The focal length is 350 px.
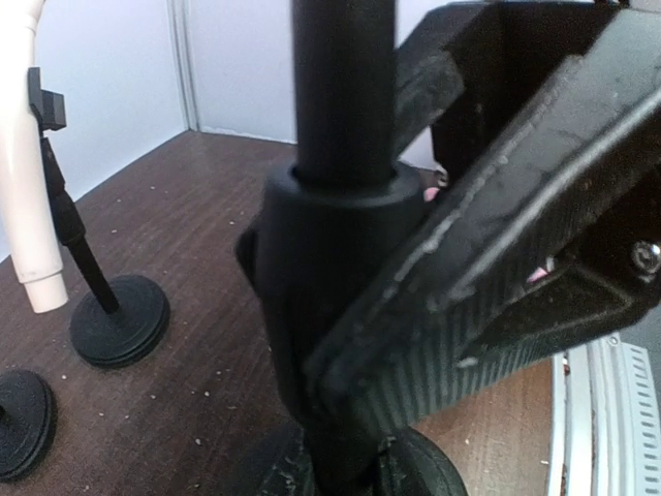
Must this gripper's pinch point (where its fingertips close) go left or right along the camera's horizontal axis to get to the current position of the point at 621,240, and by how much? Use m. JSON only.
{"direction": "right", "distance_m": 0.053}

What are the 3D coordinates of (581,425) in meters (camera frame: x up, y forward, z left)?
(-0.141, 0.223, -0.206)

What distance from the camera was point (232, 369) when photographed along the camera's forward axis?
0.884ft

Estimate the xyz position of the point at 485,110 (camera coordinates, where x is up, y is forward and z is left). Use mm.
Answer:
(34, 70, -33)

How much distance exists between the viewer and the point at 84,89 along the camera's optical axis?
0.440m

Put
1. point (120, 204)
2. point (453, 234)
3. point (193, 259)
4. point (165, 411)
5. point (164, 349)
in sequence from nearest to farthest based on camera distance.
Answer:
point (453, 234) → point (165, 411) → point (164, 349) → point (193, 259) → point (120, 204)

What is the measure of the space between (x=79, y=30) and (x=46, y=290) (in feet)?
1.751

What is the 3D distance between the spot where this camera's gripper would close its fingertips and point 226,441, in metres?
0.174

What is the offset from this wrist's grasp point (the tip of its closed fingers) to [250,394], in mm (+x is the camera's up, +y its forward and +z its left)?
(-53, 160, 71)

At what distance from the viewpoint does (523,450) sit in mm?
215

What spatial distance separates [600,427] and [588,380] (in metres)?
0.049

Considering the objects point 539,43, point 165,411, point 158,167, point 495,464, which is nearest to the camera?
point 539,43

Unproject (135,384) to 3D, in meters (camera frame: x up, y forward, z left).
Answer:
(-0.107, 0.249, 0.173)

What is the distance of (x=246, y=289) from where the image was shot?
337 millimetres

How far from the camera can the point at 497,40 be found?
0.206 ft

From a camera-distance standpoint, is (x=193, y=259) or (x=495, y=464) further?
(x=193, y=259)

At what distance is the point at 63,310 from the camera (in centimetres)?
30.0

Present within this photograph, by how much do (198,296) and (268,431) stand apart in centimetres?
15.9

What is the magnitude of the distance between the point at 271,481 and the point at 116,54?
2.329ft

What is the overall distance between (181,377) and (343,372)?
0.274m

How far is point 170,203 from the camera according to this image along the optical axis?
1.501 ft

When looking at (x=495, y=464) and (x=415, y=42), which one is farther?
(x=495, y=464)

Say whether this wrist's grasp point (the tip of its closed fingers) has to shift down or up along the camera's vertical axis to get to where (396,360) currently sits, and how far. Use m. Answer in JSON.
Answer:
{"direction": "up", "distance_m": 0.043}

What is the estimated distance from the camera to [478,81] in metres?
0.064

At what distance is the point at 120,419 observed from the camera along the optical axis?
8.80 inches

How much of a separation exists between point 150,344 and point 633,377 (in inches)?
18.36

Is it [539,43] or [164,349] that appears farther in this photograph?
[164,349]
